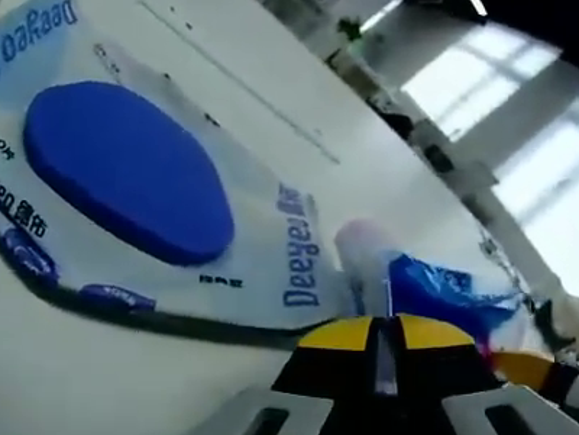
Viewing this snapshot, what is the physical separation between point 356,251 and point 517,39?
4.20m

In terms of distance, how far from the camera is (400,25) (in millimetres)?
4904

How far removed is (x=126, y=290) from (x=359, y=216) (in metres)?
0.23

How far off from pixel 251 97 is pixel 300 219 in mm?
162

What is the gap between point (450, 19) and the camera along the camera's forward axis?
3.79 m

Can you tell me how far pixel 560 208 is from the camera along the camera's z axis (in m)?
1.64

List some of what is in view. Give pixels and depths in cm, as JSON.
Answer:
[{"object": "flat wipes pack", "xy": [116, 170], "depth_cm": 10.8}]

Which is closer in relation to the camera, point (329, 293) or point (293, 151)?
point (329, 293)

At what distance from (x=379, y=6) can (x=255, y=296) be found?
5.76 metres

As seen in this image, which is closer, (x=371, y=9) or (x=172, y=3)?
(x=172, y=3)

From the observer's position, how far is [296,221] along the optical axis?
0.560 feet

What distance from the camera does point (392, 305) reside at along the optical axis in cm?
13.2

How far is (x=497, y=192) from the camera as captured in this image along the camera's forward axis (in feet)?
7.15

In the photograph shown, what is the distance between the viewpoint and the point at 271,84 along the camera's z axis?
0.34 m

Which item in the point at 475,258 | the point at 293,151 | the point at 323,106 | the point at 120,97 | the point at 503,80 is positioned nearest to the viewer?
the point at 120,97

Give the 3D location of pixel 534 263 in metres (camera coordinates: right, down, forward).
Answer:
(1.708, 0.383, 1.670)

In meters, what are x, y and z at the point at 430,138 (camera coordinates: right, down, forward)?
(1.271, -0.721, 2.525)

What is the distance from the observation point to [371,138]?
584 millimetres
